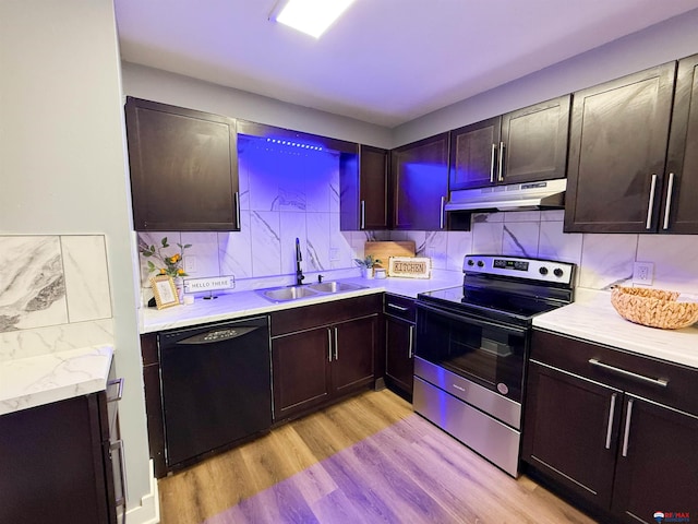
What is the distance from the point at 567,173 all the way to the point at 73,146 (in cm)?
235

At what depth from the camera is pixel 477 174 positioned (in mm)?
2098

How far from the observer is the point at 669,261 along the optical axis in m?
1.59

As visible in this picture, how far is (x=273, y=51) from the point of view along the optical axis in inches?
66.8

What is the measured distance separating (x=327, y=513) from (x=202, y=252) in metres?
1.77

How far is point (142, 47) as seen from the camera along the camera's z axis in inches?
64.4

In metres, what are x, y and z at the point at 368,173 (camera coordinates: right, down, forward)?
(0.17, -0.80, 2.69)

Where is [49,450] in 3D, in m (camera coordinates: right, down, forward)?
(-0.91, 0.57, 0.90)

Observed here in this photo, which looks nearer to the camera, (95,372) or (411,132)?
(95,372)

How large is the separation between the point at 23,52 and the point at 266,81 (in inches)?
48.8

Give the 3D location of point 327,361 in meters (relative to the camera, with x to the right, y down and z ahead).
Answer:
(-0.16, 0.74, 2.20)

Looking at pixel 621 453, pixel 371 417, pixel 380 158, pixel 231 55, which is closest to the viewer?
pixel 621 453

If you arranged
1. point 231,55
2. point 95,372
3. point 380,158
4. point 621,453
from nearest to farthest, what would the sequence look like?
point 95,372 < point 621,453 < point 231,55 < point 380,158

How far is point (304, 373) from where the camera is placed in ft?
6.89

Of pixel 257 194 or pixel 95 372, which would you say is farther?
pixel 257 194

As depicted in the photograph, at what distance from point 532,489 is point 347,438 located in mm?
1070

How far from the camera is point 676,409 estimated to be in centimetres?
113

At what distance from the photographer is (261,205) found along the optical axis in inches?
95.6

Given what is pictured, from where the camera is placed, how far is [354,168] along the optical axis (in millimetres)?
2645

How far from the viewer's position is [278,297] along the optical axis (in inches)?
97.3

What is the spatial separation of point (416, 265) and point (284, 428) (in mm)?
1744

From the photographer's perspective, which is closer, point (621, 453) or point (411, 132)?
point (621, 453)

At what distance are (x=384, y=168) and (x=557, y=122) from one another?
140 centimetres
